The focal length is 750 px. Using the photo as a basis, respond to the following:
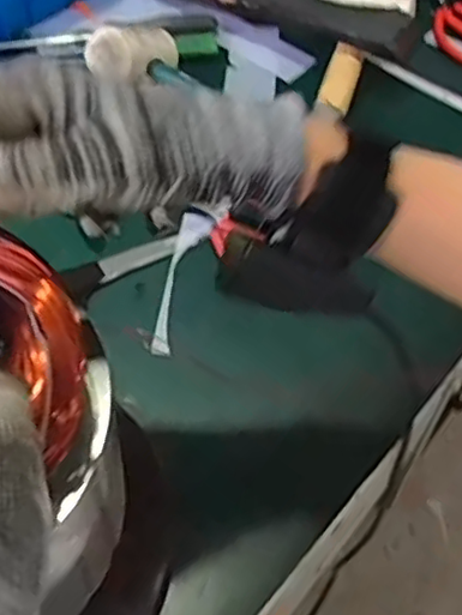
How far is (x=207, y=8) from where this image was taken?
68.8 cm

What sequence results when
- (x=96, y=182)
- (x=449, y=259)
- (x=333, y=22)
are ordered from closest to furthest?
(x=96, y=182) < (x=449, y=259) < (x=333, y=22)

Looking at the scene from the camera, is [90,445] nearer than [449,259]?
Yes

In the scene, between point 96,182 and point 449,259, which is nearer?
point 96,182

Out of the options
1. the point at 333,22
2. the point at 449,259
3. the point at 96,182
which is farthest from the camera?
the point at 333,22

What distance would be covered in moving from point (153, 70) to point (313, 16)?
14.8cm

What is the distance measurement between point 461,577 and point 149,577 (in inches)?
34.09

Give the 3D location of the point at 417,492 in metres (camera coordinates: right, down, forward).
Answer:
(0.286, 0.282, 1.155)

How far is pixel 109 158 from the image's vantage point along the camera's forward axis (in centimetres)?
26.9

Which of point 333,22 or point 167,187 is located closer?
point 167,187

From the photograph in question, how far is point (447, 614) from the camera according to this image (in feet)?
3.58

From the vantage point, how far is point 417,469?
1.16 m

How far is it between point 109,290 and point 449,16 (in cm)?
44.0

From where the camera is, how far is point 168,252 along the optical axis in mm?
526

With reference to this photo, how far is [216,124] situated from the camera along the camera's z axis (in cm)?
28.8

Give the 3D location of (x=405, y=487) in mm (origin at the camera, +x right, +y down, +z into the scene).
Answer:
(269, 276, 1161)

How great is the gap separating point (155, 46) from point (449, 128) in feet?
0.85

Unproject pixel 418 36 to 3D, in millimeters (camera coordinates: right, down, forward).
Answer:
(176, -256, 685)

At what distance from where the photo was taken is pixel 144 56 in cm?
58.6

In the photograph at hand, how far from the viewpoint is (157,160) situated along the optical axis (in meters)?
0.28

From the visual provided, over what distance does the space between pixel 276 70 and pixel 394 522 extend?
0.75 m

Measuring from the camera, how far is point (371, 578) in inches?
43.30

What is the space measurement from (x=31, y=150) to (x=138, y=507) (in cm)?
22.2
